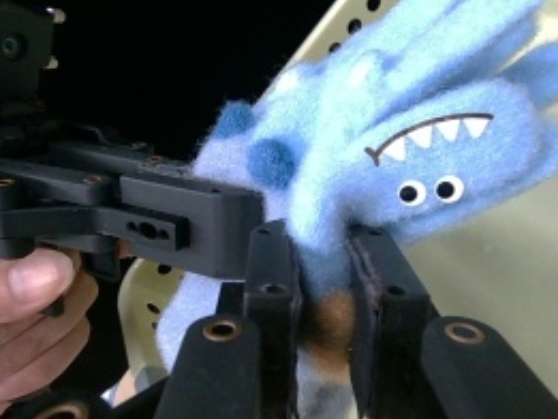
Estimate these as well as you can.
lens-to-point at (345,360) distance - 9.4 cm
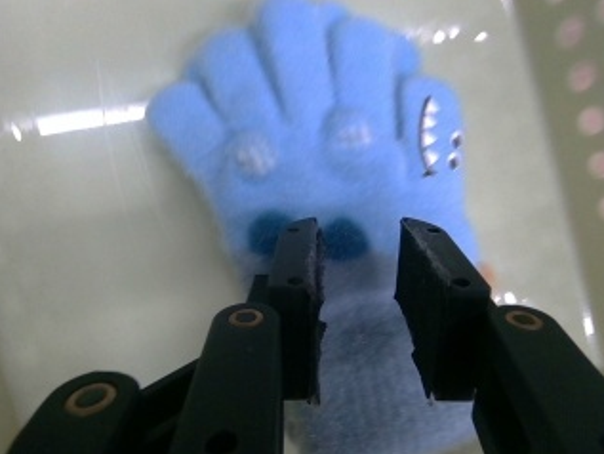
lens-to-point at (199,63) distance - 11.8 cm
